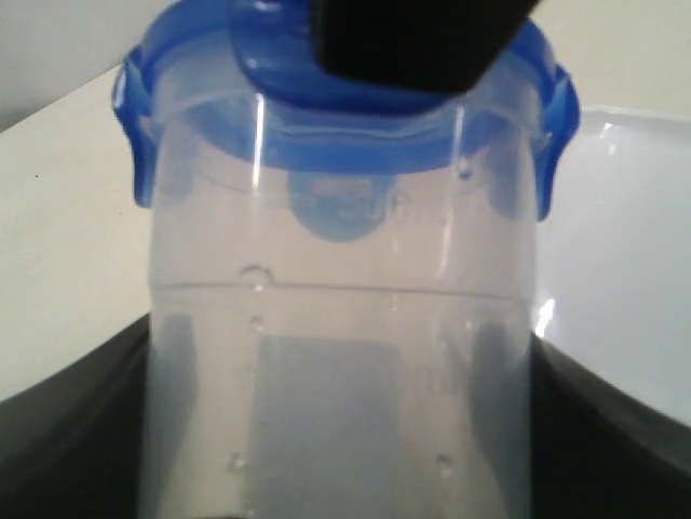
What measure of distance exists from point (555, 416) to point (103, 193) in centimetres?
32.6

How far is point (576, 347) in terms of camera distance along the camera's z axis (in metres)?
0.211

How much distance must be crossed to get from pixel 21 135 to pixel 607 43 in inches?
17.81

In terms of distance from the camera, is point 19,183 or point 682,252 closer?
point 682,252

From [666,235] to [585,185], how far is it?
4.7cm

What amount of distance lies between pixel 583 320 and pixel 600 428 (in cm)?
15.7

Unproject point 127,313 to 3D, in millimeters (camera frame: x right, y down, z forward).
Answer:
(-106, 38, 262)

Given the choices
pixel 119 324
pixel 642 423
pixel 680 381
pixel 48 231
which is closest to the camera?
pixel 642 423

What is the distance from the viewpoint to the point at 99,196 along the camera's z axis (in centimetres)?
34.4

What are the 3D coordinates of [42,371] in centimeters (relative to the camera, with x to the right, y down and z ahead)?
(-13.6, 6.1, 24.3)

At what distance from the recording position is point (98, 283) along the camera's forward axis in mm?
281

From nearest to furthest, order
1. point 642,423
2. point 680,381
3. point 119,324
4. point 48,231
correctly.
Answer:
point 642,423
point 680,381
point 119,324
point 48,231

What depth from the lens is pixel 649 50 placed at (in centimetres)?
36.9

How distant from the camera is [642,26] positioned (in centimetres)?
39.7

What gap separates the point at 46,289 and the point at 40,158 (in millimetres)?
155

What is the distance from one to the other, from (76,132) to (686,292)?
0.414 metres

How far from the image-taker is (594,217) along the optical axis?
0.261 m

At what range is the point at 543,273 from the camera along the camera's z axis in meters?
0.239

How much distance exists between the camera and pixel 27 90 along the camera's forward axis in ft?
1.505

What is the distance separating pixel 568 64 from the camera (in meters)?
0.372

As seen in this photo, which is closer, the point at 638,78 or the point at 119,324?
the point at 119,324

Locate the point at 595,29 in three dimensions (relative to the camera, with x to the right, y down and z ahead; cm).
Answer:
(19.0, -15.5, 40.4)

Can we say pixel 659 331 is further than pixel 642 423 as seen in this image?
Yes
